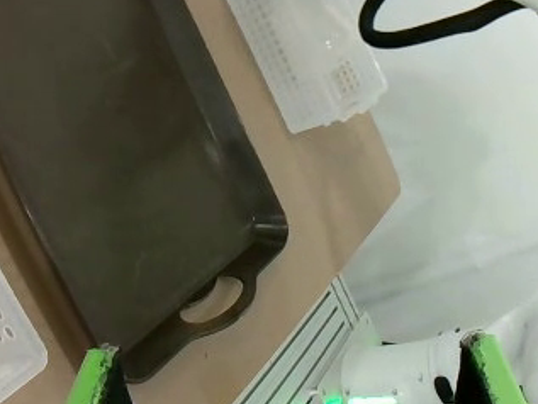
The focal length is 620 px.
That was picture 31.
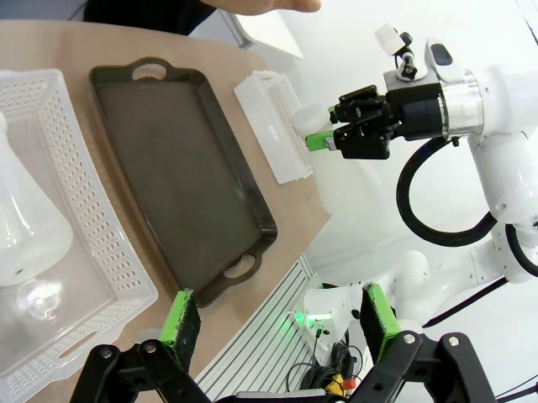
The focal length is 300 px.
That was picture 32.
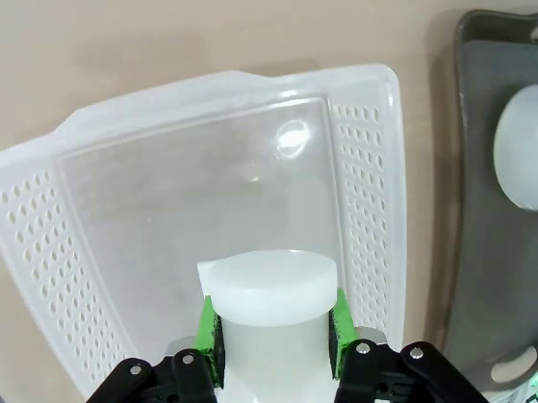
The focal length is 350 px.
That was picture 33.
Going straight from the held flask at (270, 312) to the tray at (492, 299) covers 0.3 m.
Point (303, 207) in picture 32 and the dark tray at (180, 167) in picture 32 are 0.4 m apart.
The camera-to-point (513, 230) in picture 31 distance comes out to 1.6 m.
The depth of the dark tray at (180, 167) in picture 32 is 0.5 m.
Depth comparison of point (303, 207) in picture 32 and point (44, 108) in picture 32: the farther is point (303, 207) in picture 32.
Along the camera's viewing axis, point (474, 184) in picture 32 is 1.4 m out.
